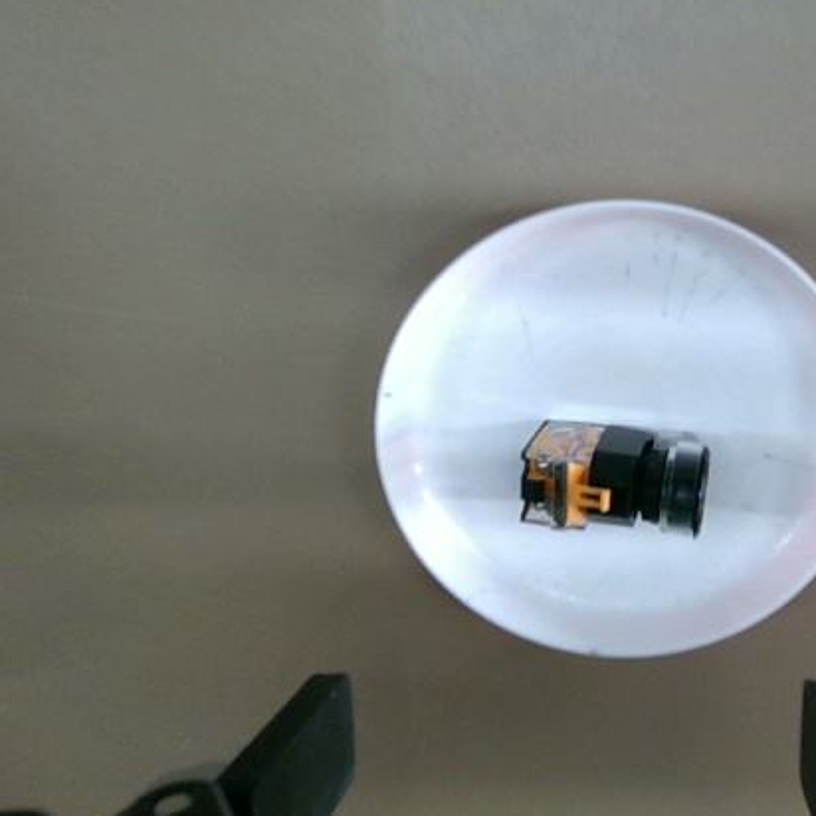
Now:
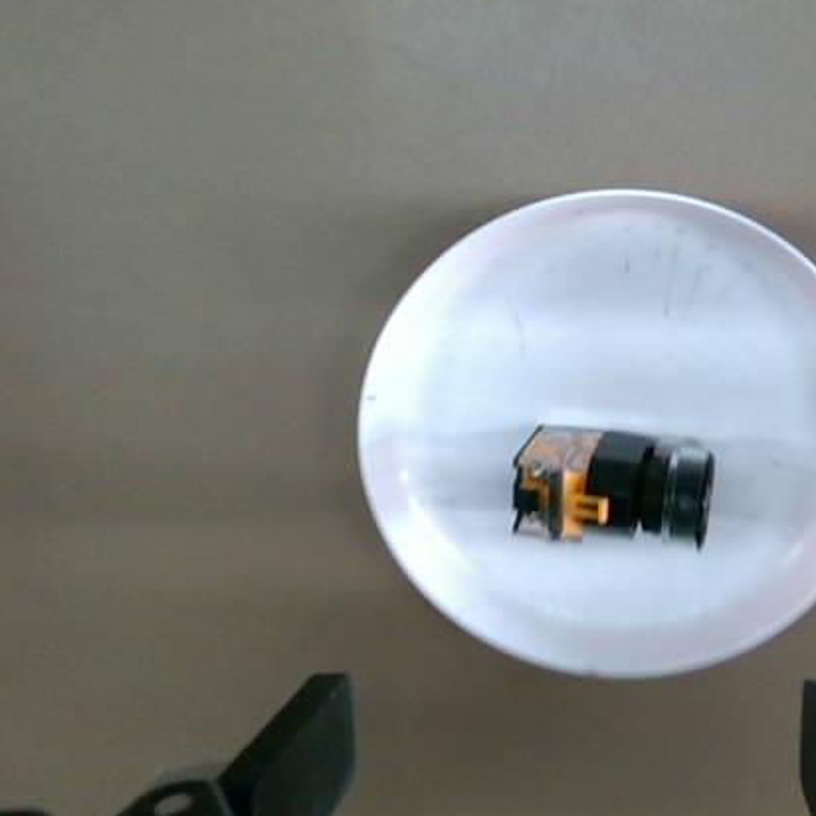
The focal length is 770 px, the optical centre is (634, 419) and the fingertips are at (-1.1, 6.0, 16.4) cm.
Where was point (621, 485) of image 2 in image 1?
[622, 476]
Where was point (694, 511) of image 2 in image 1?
[690, 502]
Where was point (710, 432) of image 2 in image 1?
[705, 427]
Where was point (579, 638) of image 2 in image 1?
[582, 620]
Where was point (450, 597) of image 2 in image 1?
[460, 582]
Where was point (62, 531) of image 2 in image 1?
[89, 517]
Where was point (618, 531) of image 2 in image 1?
[619, 520]
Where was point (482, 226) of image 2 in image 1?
[491, 235]
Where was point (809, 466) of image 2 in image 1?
[799, 459]
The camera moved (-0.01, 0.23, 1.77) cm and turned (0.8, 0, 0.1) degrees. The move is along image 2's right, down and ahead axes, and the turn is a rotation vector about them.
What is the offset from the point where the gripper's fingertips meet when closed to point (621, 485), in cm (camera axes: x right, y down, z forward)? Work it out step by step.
In image 1: (622, 476)
Lens distortion: small
With the camera's turn undone = (622, 476) rotated by (-0.8, 0, -0.1) degrees = (622, 487)
Parallax in y = 487 - 485 = 2 px, too small to triangulate
Estimated depth ≈ 25.4 cm
Right of the camera = (x - centre x) · depth / focal length = (621 - 634) · 25.4 / 770 = -0.4 cm
Down from the camera = (y - centre y) · depth / focal length = (485 - 419) · 25.4 / 770 = 2.2 cm
Offset = (right, down, depth) - fingertips = (-0.4, 2.2, 25.4) - (-1.1, 6.0, 16.4) = (0.7, -3.8, 9.0) cm
Between the fingers? no
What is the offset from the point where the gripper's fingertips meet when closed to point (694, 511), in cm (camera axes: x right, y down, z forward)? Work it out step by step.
In image 1: (690, 502)
Lens distortion: small
With the camera's turn undone = (690, 502) rotated by (-0.8, 0, -0.1) degrees = (690, 513)
Parallax in x = 690 - 694 = -4 px, too small to triangulate
Estimated depth ≈ 25.3 cm
Right of the camera = (x - centre x) · depth / focal length = (694 - 634) · 25.3 / 770 = 2.0 cm
Down from the camera = (y - centre y) · depth / focal length = (511 - 419) · 25.3 / 770 = 3.0 cm
Offset = (right, down, depth) - fingertips = (2.0, 3.0, 25.3) - (-1.1, 6.0, 16.4) = (3.1, -3.0, 8.9) cm
Between the fingers? no
